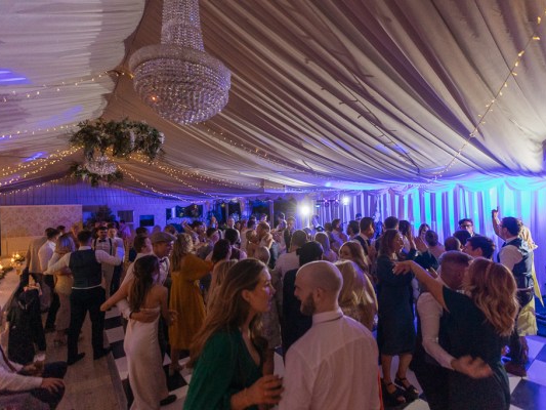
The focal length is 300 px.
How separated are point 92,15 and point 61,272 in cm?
327

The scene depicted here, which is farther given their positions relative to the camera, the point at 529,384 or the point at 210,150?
the point at 210,150

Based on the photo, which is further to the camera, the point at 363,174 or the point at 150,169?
the point at 150,169

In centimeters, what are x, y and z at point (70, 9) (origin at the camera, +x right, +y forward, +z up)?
(-112, 172, 108)

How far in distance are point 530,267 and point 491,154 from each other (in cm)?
126

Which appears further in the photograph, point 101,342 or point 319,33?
point 101,342

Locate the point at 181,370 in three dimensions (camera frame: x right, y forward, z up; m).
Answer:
(-0.96, 3.25, -1.76)

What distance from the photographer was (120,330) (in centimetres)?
448

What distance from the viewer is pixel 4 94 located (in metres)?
2.53

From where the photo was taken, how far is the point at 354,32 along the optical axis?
1.74 metres

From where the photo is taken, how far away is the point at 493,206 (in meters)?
5.75

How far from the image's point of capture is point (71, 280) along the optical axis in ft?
13.7

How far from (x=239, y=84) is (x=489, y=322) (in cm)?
263

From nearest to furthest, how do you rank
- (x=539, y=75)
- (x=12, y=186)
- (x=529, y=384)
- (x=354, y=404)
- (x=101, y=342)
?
(x=354, y=404) < (x=539, y=75) < (x=529, y=384) < (x=101, y=342) < (x=12, y=186)

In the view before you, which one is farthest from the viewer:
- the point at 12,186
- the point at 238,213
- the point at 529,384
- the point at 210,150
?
the point at 238,213

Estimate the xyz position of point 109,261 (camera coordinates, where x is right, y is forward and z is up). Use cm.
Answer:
(-190, 359, -66)

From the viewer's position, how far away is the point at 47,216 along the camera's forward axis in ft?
35.3

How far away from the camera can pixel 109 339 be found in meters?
4.13

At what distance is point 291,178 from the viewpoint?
24.3 ft

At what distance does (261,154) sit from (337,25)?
10.6ft

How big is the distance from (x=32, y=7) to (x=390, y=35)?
1836 mm

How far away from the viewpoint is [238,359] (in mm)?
1062

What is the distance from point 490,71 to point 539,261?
16.5ft
